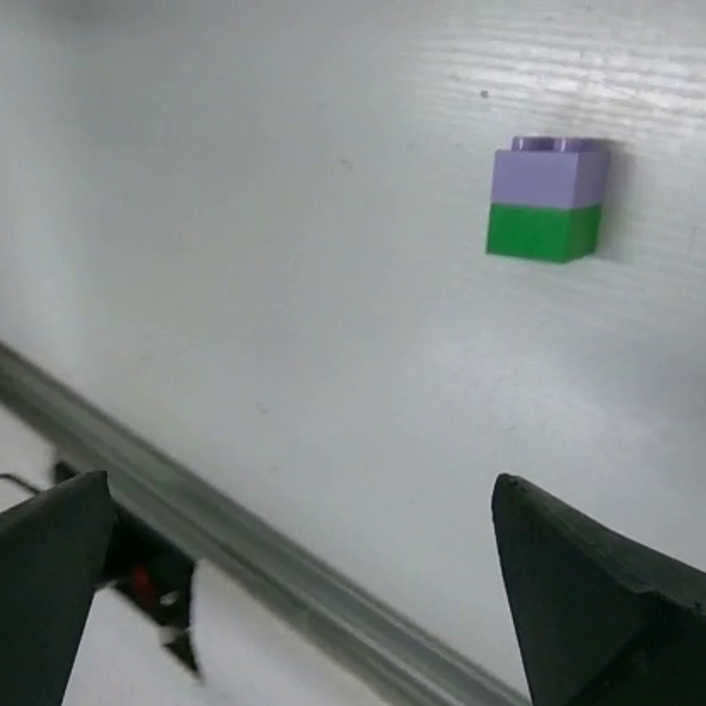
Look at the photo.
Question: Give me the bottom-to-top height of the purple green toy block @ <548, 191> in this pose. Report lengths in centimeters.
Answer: approximately 3.1 centimetres

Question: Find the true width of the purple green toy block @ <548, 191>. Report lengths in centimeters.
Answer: approximately 4.1 centimetres

